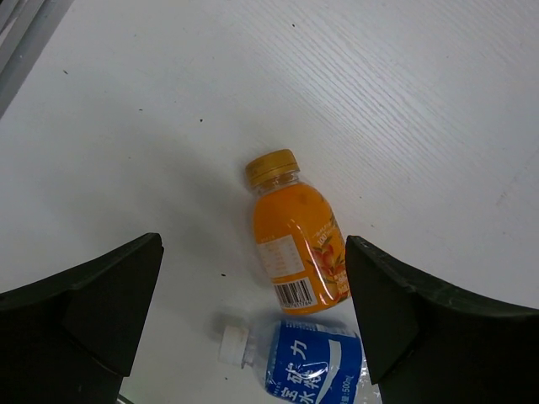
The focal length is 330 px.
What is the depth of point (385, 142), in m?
0.270
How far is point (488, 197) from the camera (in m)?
0.279
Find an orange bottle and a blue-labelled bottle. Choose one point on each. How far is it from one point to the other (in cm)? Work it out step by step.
Orange bottle: pixel (299, 244), depth ≈ 22.4 cm
Blue-labelled bottle: pixel (316, 366), depth ≈ 25.4 cm
Offset in the image plane ≈ 10.0 cm
Depth offset = 25.4 - 22.4 = 3.0 cm
Straight-line distance = sqrt(offset in the image plane^2 + depth offset^2) = sqrt(10.0^2 + 3.0^2) = 10.4 cm
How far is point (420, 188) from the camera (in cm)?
27.8
